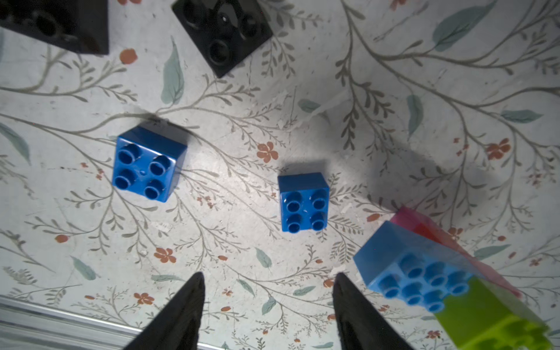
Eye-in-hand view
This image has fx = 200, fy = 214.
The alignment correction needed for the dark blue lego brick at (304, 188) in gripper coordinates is 0.8 inches to the right and 0.9 inches up.
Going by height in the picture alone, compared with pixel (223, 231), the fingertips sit lower.
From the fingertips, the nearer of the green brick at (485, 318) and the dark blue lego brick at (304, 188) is the dark blue lego brick.
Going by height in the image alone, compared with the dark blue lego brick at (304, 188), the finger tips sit lower.
